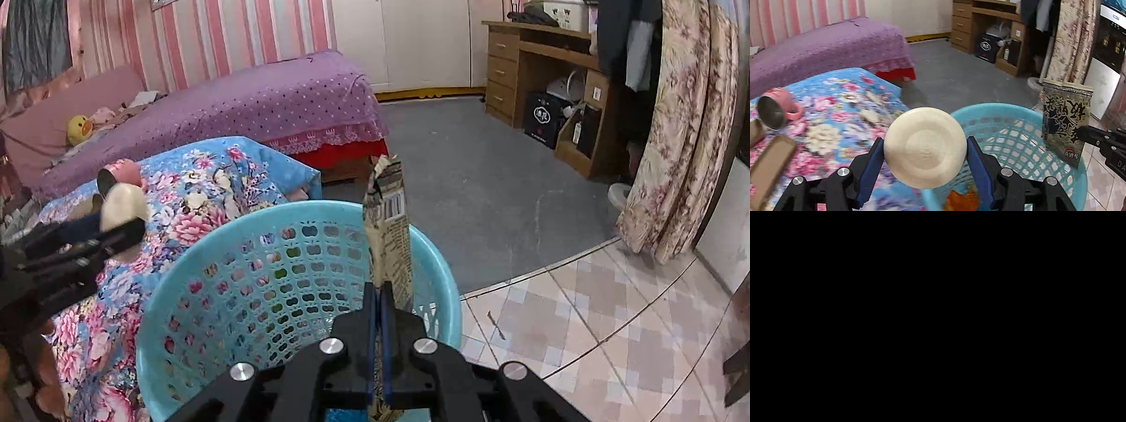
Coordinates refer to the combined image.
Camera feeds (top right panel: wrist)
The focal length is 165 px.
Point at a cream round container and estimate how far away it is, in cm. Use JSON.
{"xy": [924, 135], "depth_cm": 10.5}
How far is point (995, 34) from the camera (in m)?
1.70
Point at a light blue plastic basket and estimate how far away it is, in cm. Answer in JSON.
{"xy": [999, 108], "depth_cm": 27.0}
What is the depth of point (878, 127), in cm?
24.1
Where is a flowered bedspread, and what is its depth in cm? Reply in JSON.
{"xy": [839, 116], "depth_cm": 24.8}
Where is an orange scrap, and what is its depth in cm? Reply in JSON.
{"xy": [960, 204], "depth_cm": 30.2}
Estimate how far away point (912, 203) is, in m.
0.15
